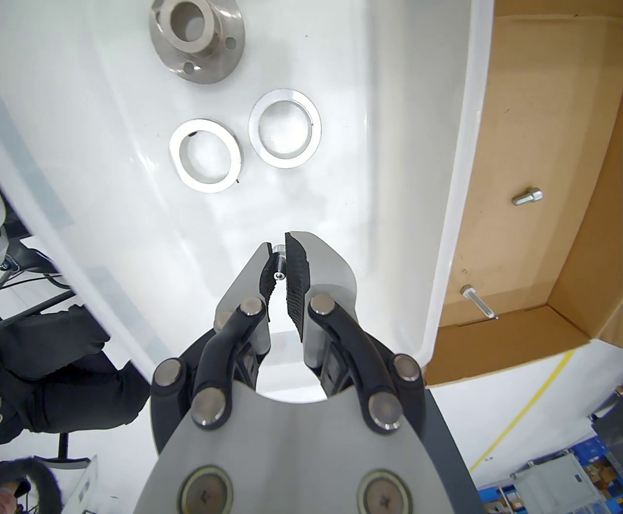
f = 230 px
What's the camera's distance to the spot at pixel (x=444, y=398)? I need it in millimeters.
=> 1919 millimeters
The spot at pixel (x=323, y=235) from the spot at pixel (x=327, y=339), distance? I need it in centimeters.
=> 14.1 centimeters
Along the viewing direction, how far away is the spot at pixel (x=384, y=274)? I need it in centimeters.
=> 23.3 centimeters
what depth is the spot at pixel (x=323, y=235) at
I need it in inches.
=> 8.5 inches
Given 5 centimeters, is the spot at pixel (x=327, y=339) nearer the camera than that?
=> No
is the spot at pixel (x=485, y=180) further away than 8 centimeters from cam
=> Yes
